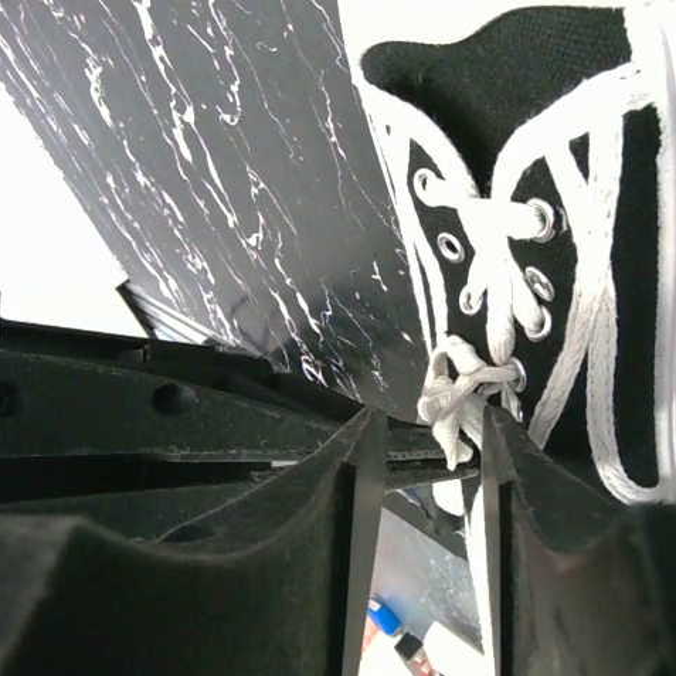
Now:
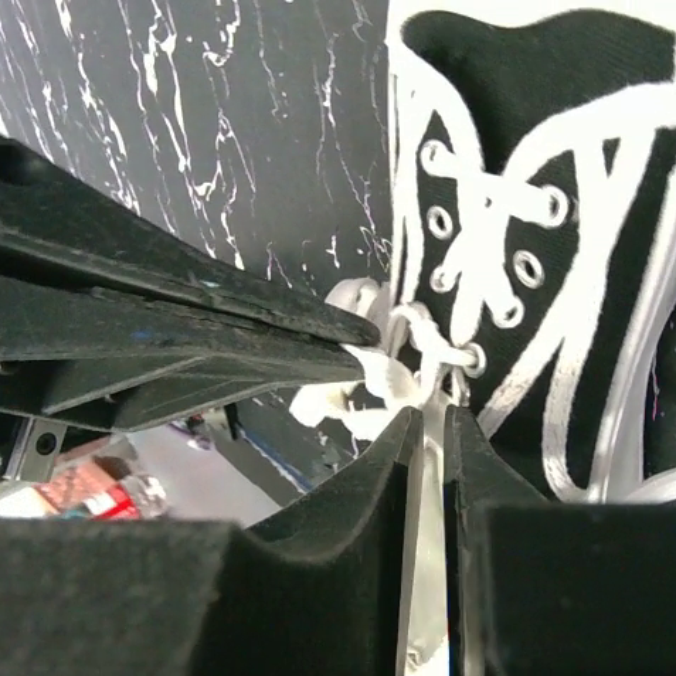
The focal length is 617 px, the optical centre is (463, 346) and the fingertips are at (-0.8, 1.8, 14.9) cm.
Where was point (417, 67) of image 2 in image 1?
[384, 101]
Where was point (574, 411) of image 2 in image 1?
[617, 419]
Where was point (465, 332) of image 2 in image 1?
[503, 349]
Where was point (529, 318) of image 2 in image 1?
[555, 328]
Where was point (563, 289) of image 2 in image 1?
[573, 301]
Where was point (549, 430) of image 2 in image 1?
[596, 441]
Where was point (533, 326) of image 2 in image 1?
[559, 338]
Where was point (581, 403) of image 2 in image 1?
[623, 409]
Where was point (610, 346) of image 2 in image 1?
[639, 345]
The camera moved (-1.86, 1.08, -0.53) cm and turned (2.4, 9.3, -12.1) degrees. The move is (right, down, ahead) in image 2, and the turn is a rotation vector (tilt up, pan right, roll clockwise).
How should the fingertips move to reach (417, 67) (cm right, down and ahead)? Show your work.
Match in image 1: (384, 101)
Lens distortion: small
Corrected for the turn = (384, 101) rotated by (-2.4, -9.3, 12.1) degrees = (334, 102)
Shift in x = 334 − 417 = -83 px
Pixels from centre = 334 − 463 = -129 px
Depth = (focal length × move right − pixels from centre × move ahead) ÷ shift = (617 × (-1.86) − (-129) × (-0.53)) ÷ (-83) = (-1147.62 − 68.37) ÷ (-83) = -1215.99 ÷ (-83) = 14.7 cm
Right of the camera = (x − centre x) × depth ÷ focal length = (417 − 463) × 14.7 ÷ 617 = -1.1 cm
Down from the camera = (y − centre y) × depth ÷ focal length = (67 − 346) × 14.7 ÷ 617 = -6.6 cm
From the fingertips = (right, down, depth) − fingertips = (-1.1, -6.6, 14.7) − (-0.8, 1.8, 14.9) = (-0.3, -8.4, -0.2) cm
Is that point where the fingertips would close? no
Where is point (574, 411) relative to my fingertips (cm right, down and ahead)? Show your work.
Match in image 1: (617, 419)
Lens distortion: small
Corrected for the turn = (617, 419) rotated by (-2.4, -9.3, 12.1) degrees = (494, 463)
Shift in x = 494 − 574 = -80 px
Pixels from centre = 494 − 463 = 31 px
Depth = (focal length × move right − pixels from centre × move ahead) ÷ shift = (617 × (-1.86) − 31 × (-0.53)) ÷ (-80) = (-1147.62 − (-16.43)) ÷ (-80) = -1131.19 ÷ (-80) = 14.1 cm
Right of the camera = (x − centre x) × depth ÷ focal length = (574 − 463) × 14.1 ÷ 617 = 2.5 cm
Down from the camera = (y − centre y) × depth ÷ focal length = (411 − 346) × 14.1 ÷ 617 = 1.5 cm
From the fingertips = (right, down, depth) − fingertips = (2.5, 1.5, 14.1) − (-0.8, 1.8, 14.9) = (3.3, -0.3, -0.8) cm
Is that point where the fingertips would close? maybe
